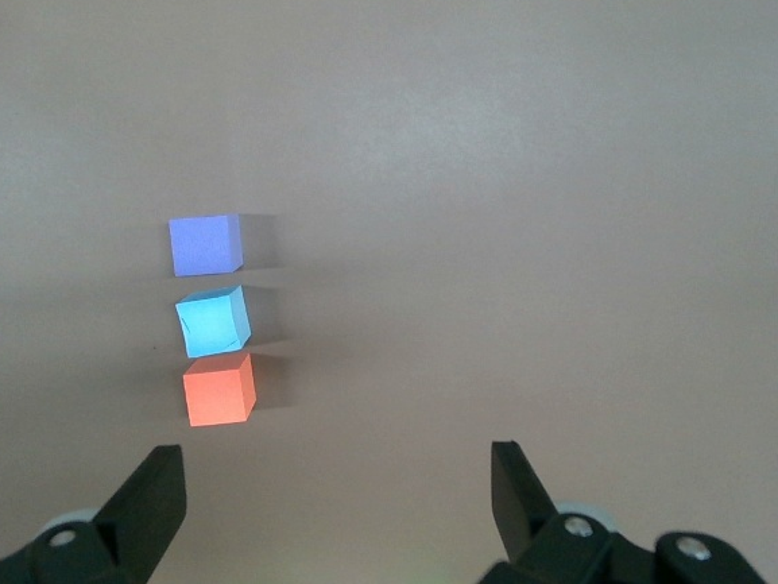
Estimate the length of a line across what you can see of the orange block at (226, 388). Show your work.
Actual size ≈ 7.7 cm
Endpoints: (185, 393), (254, 385)
Size in the image = √((254 - 185)² + (393 - 385)²) = 69 px
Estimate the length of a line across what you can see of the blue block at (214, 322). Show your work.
Actual size ≈ 6.7 cm
Endpoints: (208, 292), (220, 352)
Size in the image = √((220 - 208)² + (352 - 292)²) = 61 px
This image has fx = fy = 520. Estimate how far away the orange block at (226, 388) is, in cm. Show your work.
Distance from the camera = focal length · actual size / size in the image = 520 · 7.7 / 69 = 58.0 cm
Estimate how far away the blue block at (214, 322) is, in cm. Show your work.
Distance from the camera = focal length · actual size / size in the image = 520 · 6.7 / 61 = 57.1 cm
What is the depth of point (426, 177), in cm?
59.8
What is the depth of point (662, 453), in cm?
65.5
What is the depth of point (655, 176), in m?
0.604
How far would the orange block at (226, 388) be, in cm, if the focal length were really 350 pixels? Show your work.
Distance from the camera = focal length · actual size / size in the image = 350 · 7.7 / 69 = 39.1 cm
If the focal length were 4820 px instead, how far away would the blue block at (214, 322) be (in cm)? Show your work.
Distance from the camera = focal length · actual size / size in the image = 4820 · 6.7 / 61 = 529.4 cm
